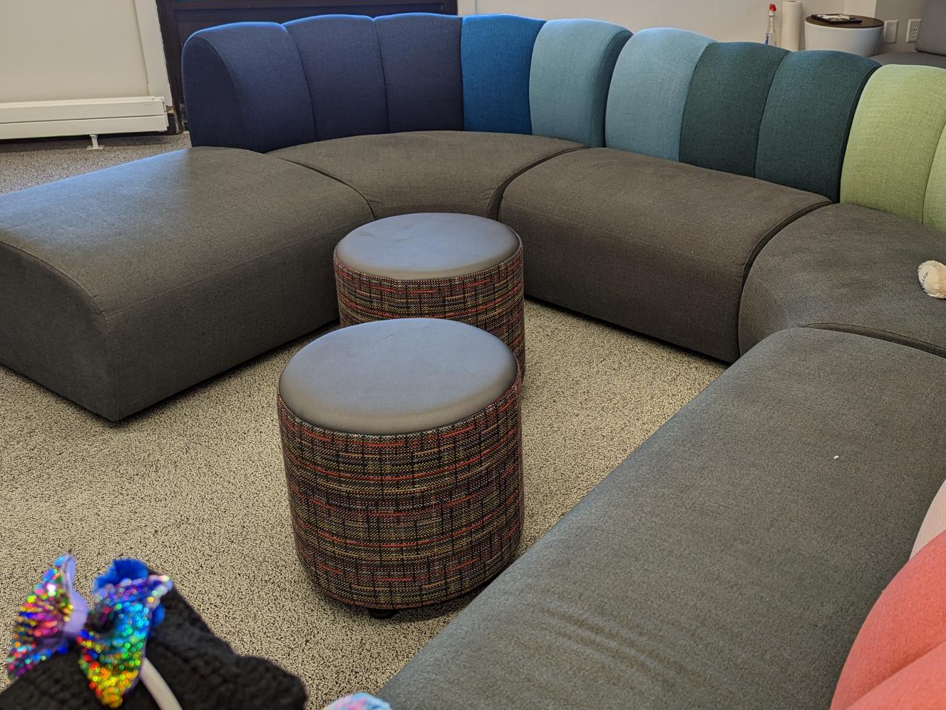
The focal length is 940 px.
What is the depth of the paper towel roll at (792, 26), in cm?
498.4
